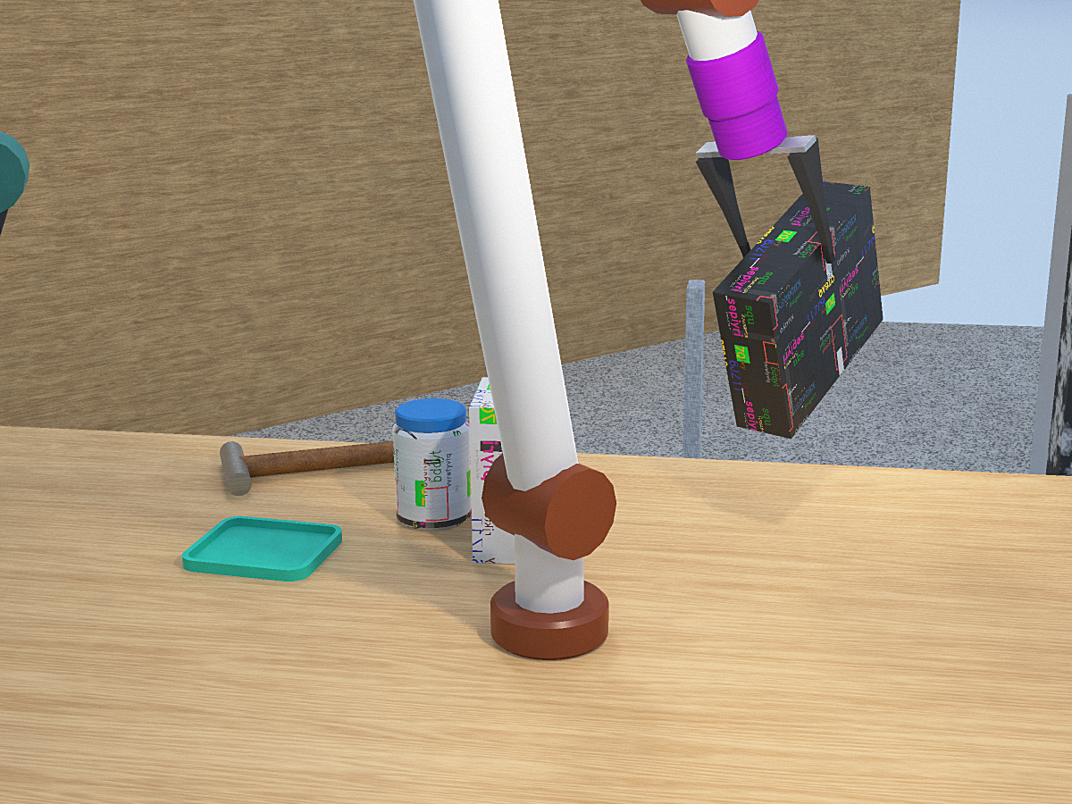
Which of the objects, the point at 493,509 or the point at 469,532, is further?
the point at 469,532

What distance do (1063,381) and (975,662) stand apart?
1.408 m

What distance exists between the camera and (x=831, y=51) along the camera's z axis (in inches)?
227.67

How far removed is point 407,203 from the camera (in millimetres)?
4788

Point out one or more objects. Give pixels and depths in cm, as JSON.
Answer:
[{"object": "jar", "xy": [431, 464], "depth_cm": 145.0}, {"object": "hammer", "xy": [297, 461], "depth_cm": 163.1}]

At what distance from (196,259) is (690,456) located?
1.627 metres

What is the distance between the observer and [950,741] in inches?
42.60

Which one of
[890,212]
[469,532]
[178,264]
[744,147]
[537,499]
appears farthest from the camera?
[890,212]

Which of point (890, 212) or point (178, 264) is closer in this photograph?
point (178, 264)

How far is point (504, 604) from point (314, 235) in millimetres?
3518

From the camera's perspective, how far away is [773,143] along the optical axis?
49.44 inches

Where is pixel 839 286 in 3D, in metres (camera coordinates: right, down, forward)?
(0.285, -0.109, 1.353)

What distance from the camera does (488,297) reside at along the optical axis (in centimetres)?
111.2

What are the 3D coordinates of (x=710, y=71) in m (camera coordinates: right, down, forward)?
(0.148, -0.280, 1.221)

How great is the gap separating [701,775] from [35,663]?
57.1 centimetres

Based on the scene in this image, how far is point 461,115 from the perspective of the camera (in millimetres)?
1050

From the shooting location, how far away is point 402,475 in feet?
4.812

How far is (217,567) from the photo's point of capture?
54.30 inches
